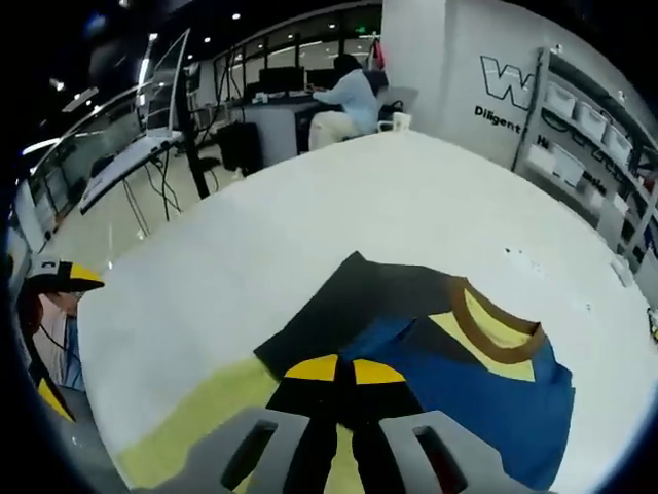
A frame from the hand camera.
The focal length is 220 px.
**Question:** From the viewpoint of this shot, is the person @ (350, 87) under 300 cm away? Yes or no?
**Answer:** yes

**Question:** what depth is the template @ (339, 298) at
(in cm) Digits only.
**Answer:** 20.0

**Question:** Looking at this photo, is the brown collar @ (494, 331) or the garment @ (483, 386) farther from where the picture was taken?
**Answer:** brown collar

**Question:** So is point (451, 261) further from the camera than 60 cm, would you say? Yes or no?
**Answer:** no

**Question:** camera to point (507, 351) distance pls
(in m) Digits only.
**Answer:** 0.161

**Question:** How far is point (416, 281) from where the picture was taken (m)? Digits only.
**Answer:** 0.221

